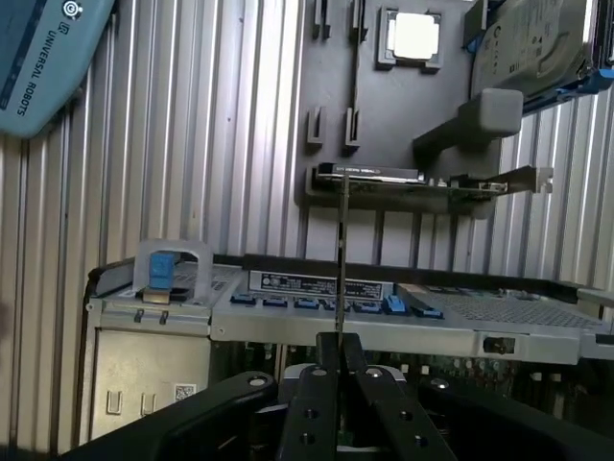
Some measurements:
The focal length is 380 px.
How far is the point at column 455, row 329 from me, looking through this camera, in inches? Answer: 9 in.
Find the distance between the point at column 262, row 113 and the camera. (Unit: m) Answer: Maybe 0.38 m.
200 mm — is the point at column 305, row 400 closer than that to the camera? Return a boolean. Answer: True
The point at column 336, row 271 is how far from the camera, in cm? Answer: Depth: 37 cm.
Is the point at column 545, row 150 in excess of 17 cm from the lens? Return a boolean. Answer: True
